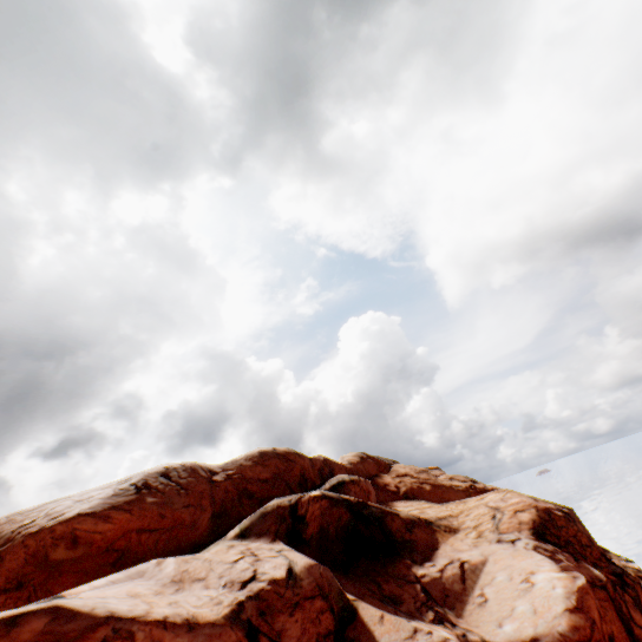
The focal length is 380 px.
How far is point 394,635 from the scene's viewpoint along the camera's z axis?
45.3ft

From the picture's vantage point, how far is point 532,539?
19241 millimetres

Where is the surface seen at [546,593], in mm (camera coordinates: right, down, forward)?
(9076, 10983, 15035)

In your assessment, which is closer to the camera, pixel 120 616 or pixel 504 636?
pixel 120 616

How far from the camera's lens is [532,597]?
49.9 ft

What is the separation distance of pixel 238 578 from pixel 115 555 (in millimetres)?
8529

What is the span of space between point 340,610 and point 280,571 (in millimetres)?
2717

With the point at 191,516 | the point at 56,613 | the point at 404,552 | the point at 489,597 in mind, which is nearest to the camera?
the point at 56,613

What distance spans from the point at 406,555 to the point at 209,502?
1194 cm

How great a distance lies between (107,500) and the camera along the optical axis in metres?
21.4

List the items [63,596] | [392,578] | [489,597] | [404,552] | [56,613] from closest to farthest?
1. [56,613]
2. [63,596]
3. [489,597]
4. [392,578]
5. [404,552]

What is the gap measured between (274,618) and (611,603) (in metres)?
14.7

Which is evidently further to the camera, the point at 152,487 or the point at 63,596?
the point at 152,487

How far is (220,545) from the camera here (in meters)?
19.3

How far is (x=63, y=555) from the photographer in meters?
19.2

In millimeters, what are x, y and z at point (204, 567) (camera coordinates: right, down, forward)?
(-4684, 10272, 16364)

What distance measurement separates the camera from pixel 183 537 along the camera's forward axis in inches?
879

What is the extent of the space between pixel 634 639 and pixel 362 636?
12.1m

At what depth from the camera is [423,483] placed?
3541cm

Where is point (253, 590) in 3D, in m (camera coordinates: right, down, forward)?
(-2.42, 10.10, 14.63)

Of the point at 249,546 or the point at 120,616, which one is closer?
the point at 120,616

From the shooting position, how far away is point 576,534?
67.2ft

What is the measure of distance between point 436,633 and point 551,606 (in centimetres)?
487
